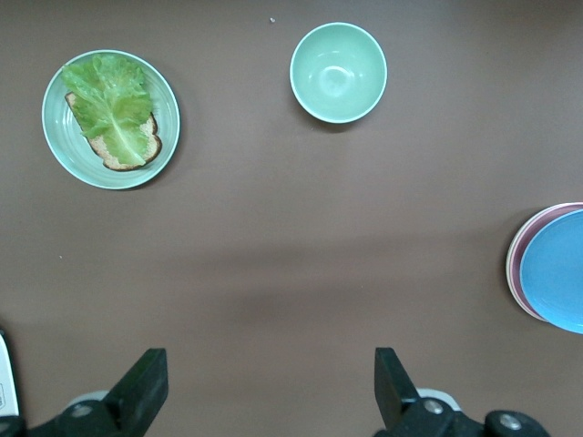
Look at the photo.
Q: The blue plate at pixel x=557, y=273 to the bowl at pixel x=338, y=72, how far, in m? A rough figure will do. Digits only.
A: 0.48
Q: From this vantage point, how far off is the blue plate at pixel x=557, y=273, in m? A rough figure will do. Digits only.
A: 0.58
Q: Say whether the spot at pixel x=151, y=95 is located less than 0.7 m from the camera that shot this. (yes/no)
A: yes
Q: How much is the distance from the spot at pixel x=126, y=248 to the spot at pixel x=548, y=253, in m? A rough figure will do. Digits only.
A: 0.69
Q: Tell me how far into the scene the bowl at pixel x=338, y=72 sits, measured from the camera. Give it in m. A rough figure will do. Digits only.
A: 0.52
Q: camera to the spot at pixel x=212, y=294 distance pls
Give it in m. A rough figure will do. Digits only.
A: 0.57
